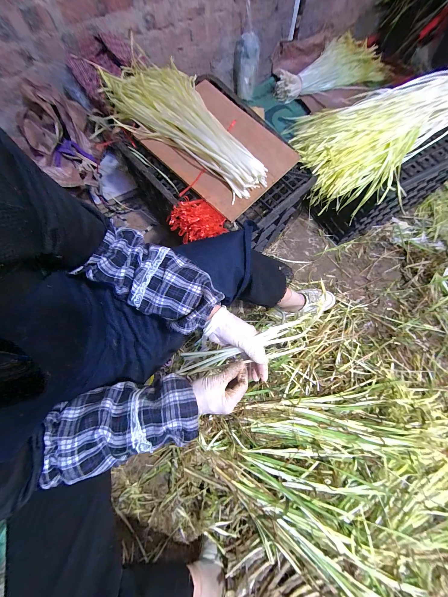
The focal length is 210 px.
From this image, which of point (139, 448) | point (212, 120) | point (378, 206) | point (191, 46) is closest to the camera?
point (139, 448)

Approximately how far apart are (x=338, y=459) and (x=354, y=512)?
0.102 m

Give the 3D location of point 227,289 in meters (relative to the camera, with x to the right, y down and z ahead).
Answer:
(0.007, -0.017, 0.421)

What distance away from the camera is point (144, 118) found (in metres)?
0.589

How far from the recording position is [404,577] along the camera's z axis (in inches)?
19.22

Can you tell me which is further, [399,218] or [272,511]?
[399,218]

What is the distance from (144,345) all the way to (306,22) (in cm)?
173.3

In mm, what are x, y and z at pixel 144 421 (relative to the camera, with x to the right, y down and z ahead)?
(-118, 183, 319)

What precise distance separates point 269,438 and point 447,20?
5.317ft

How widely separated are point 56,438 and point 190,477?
484mm

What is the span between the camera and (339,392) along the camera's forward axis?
0.634 meters

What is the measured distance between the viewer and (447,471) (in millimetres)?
578

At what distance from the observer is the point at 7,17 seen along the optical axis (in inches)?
24.14

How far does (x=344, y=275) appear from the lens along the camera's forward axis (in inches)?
32.86

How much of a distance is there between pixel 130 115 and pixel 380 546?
1263 mm

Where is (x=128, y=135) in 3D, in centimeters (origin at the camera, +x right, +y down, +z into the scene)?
(-27.6, -47.1, 61.7)

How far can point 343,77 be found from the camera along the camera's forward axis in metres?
1.105

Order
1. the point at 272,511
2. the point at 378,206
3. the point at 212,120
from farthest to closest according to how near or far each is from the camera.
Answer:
the point at 378,206 > the point at 212,120 > the point at 272,511

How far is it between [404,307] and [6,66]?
59.66 inches

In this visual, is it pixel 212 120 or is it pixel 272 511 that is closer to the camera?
pixel 272 511

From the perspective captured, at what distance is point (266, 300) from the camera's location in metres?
0.563

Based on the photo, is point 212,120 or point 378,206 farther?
point 378,206

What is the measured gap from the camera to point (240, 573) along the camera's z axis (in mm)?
484
